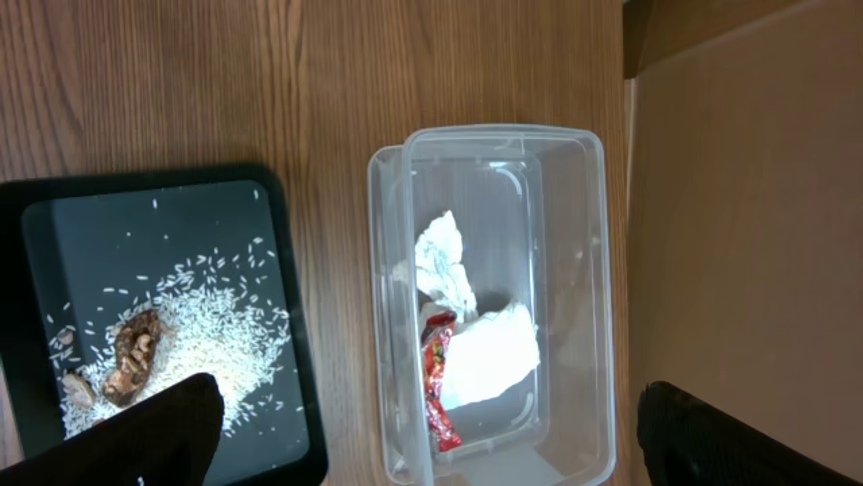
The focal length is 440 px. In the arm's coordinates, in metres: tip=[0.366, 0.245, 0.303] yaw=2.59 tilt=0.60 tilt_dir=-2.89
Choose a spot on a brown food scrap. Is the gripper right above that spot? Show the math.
Brown food scrap: at (139, 332)
Spot straight below the gripper: (277, 271)
Gap right in the image ≈ -0.098 m
Gap up in the image ≈ -0.041 m
Image right, in the arm's axes = (cos(yaw), sin(yaw)) = (cos(2.59), sin(2.59)) = (-0.852, 0.524)
Image up, in the arm's axes = (-sin(yaw), cos(yaw)) = (-0.524, -0.852)
Move = gap right × image right + gap up × image up = -0.098 × (-0.852, 0.524) + (-0.041) × (-0.524, -0.852) = (0.105, -0.016) m
Goal = tip + move = (0.366, 0.245) + (0.105, -0.016) = (0.471, 0.229) m
Distance to move = √(0.105² + (-0.016)²) = 0.106 m
Lined up (within 0.02 m)? 0.106 ≥ 0.02, so no
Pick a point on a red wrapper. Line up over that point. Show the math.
Red wrapper: at (441, 323)
Spot straight below the gripper: (277, 271)
Gap right in the image ≈ 0.128 m
Gap up in the image ≈ -0.044 m
Image right, in the arm's axes = (cos(yaw), sin(yaw)) = (cos(2.59), sin(2.59)) = (-0.852, 0.524)
Image up, in the arm's axes = (-sin(yaw), cos(yaw)) = (-0.524, -0.852)
Move = gap right × image right + gap up × image up = 0.128 × (-0.852, 0.524) + (-0.044) × (-0.524, -0.852) = (-0.086, 0.105) m
Goal = tip + move = (0.366, 0.245) + (-0.086, 0.105) = (0.280, 0.350) m
Distance to move = √((-0.086)² + 0.105²) = 0.136 m
Lined up to begin with (within 0.02 m)? 0.136 ≥ 0.02, so no
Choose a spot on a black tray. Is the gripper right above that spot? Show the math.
Black tray: at (46, 281)
Spot straight below the gripper: (277, 271)
Gap right in the image ≈ -0.157 m
Gap up in the image ≈ -0.002 m
Image right, in the arm's axes = (cos(yaw), sin(yaw)) = (cos(2.59), sin(2.59)) = (-0.852, 0.524)
Image up, in the arm's axes = (-sin(yaw), cos(yaw)) = (-0.524, -0.852)
Move = gap right × image right + gap up × image up = -0.157 × (-0.852, 0.524) + (-0.002) × (-0.524, -0.852) = (0.135, -0.081) m
Goal = tip + move = (0.366, 0.245) + (0.135, -0.081) = (0.501, 0.164) m
Distance to move = √(0.135² + (-0.081)²) = 0.157 m
Lined up (within 0.02 m)? 0.157 ≥ 0.02, so no
